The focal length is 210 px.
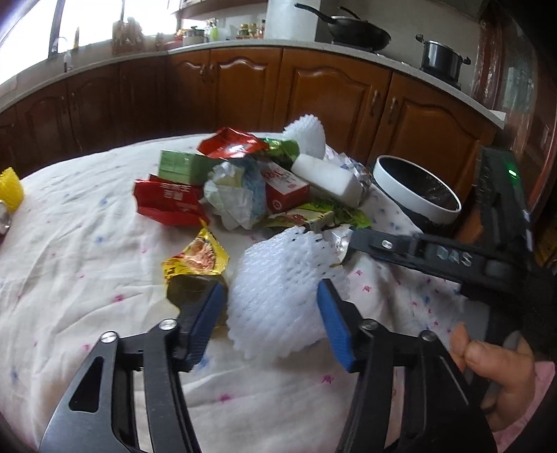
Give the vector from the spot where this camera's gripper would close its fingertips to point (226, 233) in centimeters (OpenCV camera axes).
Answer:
(-4.0, -3.0, 7.2)

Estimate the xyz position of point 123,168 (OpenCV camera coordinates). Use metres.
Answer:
(-0.232, -0.097, 0.277)

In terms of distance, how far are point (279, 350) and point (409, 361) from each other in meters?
0.069

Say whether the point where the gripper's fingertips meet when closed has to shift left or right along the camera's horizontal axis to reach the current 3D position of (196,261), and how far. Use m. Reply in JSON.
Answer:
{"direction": "left", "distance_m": 0.047}

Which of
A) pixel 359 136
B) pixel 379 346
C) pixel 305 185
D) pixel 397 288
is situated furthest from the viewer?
pixel 359 136

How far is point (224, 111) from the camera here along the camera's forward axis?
0.992 m

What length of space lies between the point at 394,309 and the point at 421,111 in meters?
0.726

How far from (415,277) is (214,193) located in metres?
0.219

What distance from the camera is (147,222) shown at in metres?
0.200

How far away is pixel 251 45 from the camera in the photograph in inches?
27.51

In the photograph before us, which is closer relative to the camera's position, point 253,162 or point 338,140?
point 253,162

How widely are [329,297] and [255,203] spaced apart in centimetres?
12.3

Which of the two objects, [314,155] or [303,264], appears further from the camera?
[314,155]

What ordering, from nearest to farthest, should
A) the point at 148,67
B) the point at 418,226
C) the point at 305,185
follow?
the point at 305,185
the point at 418,226
the point at 148,67

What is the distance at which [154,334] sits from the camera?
0.065 m

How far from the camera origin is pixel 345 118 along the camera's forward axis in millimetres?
699

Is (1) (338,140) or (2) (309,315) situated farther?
(1) (338,140)

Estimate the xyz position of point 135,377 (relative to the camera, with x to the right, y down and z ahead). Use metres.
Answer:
(-0.086, 0.097, 0.095)

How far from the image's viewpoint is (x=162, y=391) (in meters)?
0.042

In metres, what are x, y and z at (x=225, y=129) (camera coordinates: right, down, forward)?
(-0.047, -0.107, 0.210)

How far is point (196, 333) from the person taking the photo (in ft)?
0.239

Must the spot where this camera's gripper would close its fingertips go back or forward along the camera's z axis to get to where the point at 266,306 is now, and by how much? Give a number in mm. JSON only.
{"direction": "back", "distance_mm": 21}

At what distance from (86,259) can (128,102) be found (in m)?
1.332

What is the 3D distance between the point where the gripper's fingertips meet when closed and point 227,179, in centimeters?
10.4

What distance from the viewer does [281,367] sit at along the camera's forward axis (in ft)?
0.388

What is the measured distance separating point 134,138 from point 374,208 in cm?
146.0

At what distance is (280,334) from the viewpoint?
10.3 cm
